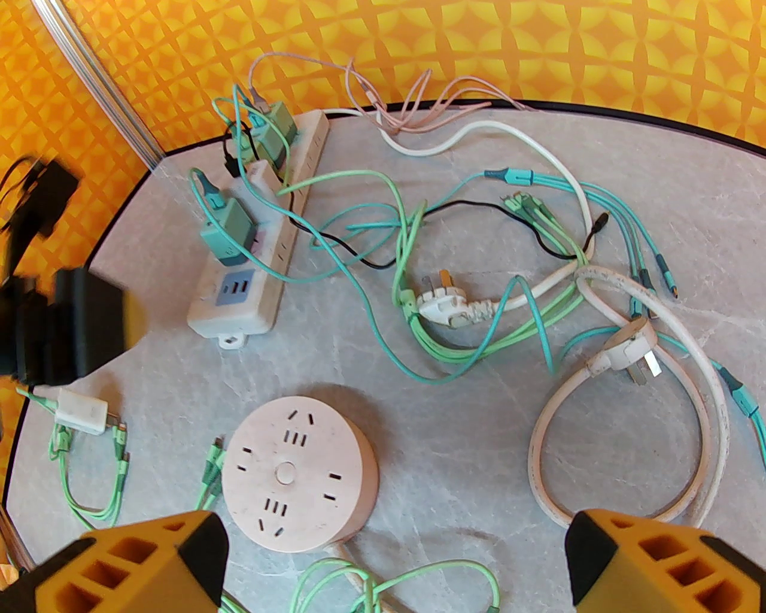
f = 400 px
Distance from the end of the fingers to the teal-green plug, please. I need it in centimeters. 27.8
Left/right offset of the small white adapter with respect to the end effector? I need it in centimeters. 30.3 to the left
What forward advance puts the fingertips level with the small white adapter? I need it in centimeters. 17.1
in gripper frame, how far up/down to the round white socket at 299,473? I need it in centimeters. 9.6 down
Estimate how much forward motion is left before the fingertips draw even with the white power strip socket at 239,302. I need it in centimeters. 22.4
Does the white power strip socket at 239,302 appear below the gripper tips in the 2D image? no
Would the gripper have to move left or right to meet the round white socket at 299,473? left
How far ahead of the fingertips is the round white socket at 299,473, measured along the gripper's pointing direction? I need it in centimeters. 10.2
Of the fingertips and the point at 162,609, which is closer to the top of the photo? the fingertips
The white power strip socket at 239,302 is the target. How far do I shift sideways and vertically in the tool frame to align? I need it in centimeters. 11.6 to the left; 3.9 down
